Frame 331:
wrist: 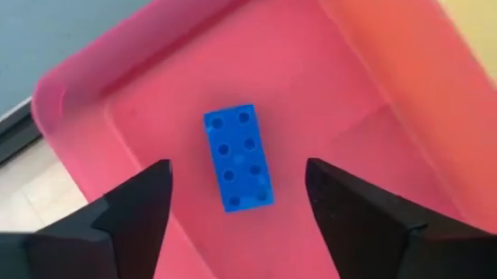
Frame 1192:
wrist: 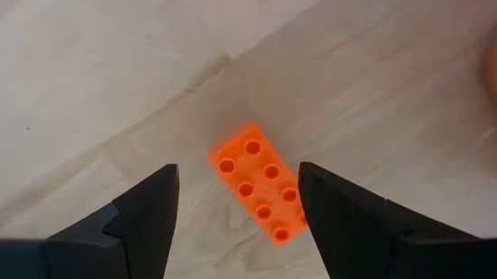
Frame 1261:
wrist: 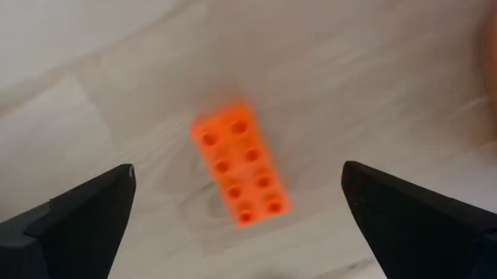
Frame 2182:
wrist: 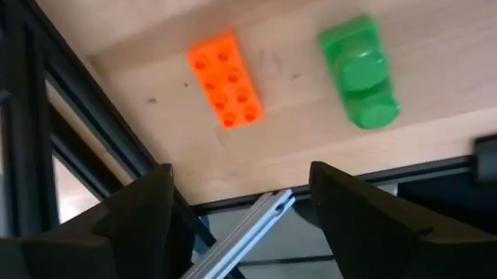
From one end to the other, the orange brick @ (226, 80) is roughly 6.7 centimeters.
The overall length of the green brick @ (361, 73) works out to 6.9 centimeters.
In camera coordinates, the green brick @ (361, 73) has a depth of 16.3 centimeters.
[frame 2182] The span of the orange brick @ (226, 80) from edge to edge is 3.5 centimeters.
